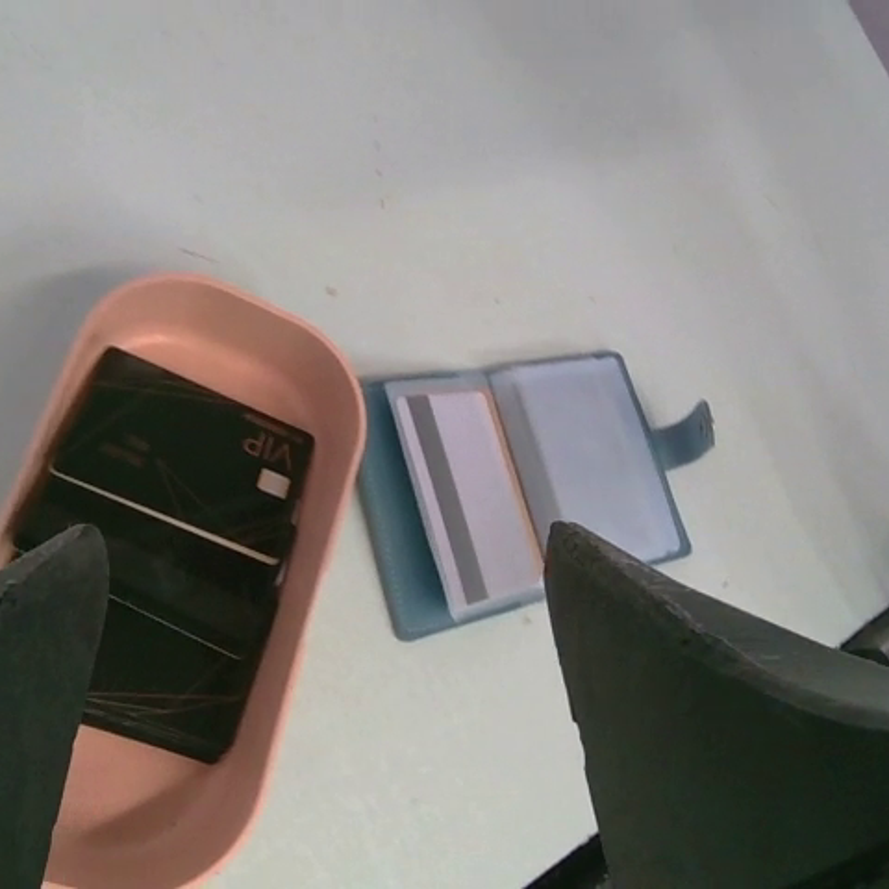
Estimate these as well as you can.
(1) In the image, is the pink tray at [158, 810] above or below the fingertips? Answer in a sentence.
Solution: In the image, the pink tray at [158, 810] is below the fingertips.
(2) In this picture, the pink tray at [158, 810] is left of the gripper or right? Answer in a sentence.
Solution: To reach the pink tray at [158, 810], the hand has to go left.
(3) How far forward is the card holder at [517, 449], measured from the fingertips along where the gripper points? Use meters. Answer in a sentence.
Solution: The approach-axis offset between the TCP and the card holder at [517, 449] is 0.139 m.
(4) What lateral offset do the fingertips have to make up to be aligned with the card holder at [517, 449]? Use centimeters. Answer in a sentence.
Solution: The arm's lateral step to align the jaws with the card holder at [517, 449] is 8.2 cm to the right.
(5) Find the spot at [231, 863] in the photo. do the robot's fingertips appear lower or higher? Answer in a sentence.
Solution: In the photo, the robot's fingertips appear higher than the spot at [231, 863].
